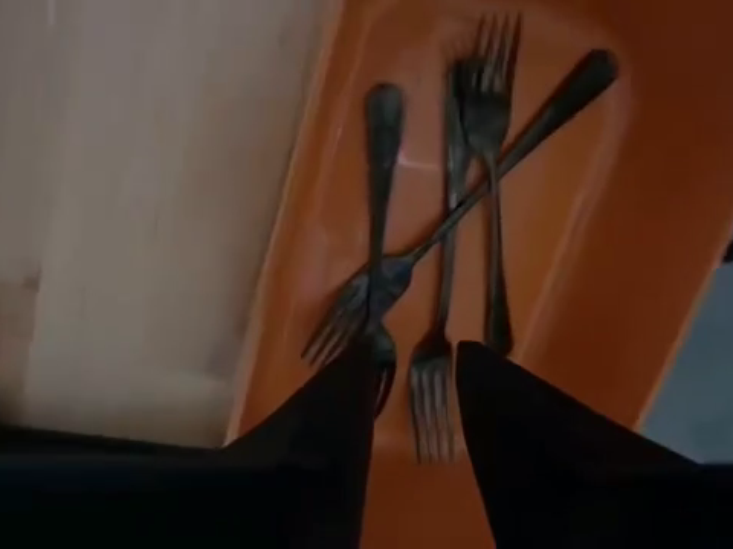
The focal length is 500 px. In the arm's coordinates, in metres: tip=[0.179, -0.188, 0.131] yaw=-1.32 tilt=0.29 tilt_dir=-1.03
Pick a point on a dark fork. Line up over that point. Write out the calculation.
Dark fork: pixel (590, 78)
Where the gripper would land: (317, 244)
Error right in the picture ≈ 0.137 m
Error up in the picture ≈ 0.079 m
Picture right, in the arm's axes = (cos(yaw), sin(yaw)) = (cos(-1.32), sin(-1.32)) = (0.248, -0.969)
Picture up, in the arm's axes = (-sin(yaw), cos(yaw)) = (0.969, 0.248)
Move = error right · picture right + error up · picture up = 0.137 · (0.248, -0.969) + 0.079 · (0.969, 0.248) = (0.111, -0.113) m
Goal = tip + move = (0.179, -0.188) + (0.111, -0.113) = (0.290, -0.301) m
Distance to move = √(0.111² + (-0.113)²) = 0.158 m
Lined up already (within 0.02 m)? 0.158 ≥ 0.02, so no
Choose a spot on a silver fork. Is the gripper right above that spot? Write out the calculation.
Silver fork: pixel (487, 69)
Where the gripper would land: (317, 244)
Error right in the picture ≈ 0.082 m
Error up in the picture ≈ 0.082 m
Picture right, in the arm's axes = (cos(yaw), sin(yaw)) = (cos(-1.32), sin(-1.32)) = (0.248, -0.969)
Picture up, in the arm's axes = (-sin(yaw), cos(yaw)) = (0.969, 0.248)
Move = error right · picture right + error up · picture up = 0.082 · (0.248, -0.969) + 0.082 · (0.969, 0.248) = (0.100, -0.059) m
Goal = tip + move = (0.179, -0.188) + (0.100, -0.059) = (0.279, -0.247) m
Distance to move = √(0.100² + (-0.059)²) = 0.116 m
Lined up (within 0.02 m)? 0.116 ≥ 0.02, so no
